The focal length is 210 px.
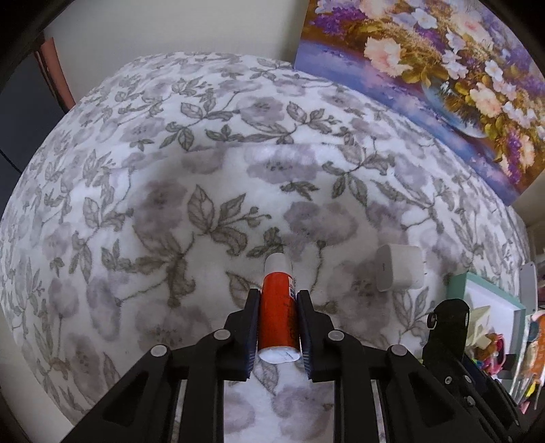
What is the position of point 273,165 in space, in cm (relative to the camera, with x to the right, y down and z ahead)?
(-0.3, -7.8, 20.9)

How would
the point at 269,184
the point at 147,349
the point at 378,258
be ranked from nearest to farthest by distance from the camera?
the point at 147,349 → the point at 378,258 → the point at 269,184

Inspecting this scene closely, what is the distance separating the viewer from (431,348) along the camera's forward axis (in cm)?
10.4

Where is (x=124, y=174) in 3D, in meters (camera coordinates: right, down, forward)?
(-0.169, -0.072, 0.181)

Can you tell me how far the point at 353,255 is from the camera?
0.184 meters

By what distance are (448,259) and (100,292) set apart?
0.387m

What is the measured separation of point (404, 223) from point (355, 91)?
26.2 cm

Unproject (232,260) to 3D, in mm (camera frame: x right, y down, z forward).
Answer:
(-37, 18, 173)

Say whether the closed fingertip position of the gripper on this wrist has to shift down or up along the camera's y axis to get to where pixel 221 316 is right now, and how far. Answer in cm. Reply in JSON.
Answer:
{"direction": "down", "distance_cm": 2.7}

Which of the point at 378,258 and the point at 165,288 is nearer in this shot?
the point at 165,288

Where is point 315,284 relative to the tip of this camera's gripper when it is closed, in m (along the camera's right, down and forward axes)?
(0.034, 0.003, 0.042)

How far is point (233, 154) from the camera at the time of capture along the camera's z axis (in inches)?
7.68

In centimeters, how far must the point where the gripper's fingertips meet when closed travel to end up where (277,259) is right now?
2.3

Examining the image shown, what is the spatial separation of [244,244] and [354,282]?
0.104 metres

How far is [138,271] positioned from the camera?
6.25 inches

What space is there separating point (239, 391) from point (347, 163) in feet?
0.824

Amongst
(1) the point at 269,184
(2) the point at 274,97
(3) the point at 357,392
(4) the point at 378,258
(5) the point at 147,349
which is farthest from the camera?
(2) the point at 274,97

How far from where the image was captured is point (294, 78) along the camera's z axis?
0.280 m

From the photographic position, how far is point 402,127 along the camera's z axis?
266 mm

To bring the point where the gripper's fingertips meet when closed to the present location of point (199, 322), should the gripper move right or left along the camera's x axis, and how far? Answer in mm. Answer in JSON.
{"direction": "left", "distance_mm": 62}

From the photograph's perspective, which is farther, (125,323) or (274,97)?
(274,97)

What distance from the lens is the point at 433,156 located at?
0.830ft

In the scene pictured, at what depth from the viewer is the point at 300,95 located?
0.858 feet

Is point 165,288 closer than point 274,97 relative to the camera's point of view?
Yes

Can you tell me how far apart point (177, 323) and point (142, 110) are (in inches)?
12.27

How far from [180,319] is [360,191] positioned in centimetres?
21.3

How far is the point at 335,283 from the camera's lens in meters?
0.174
